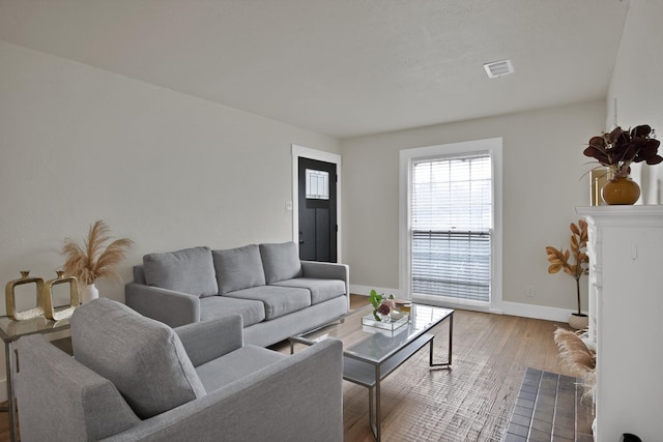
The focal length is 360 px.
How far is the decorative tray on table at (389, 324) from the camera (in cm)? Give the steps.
Endpoints: (361, 322), (408, 322)
True span: about 35.1 cm
Span in the image = 408 - 361 = 47 px
Depth = focal length * true span / span in the image = 360 * 35.1 / 47 = 268.9 cm
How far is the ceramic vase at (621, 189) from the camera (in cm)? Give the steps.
Endpoints: (601, 191), (640, 191)
True span: about 17.8 cm
Span in the image = 640 - 601 = 39 px
Depth = focal length * true span / span in the image = 360 * 17.8 / 39 = 164.3 cm
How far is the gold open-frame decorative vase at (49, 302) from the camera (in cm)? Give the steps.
Endpoints: (62, 271), (62, 320)
True span: about 32.1 cm
Span in the image = 320 - 271 = 49 px
Depth = focal length * true span / span in the image = 360 * 32.1 / 49 = 235.8 cm
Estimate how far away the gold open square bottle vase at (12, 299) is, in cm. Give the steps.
Endpoints: (24, 270), (24, 320)
True span: about 31.8 cm
Span in the image = 320 - 270 = 50 px
Depth = focal length * true span / span in the image = 360 * 31.8 / 50 = 229.0 cm
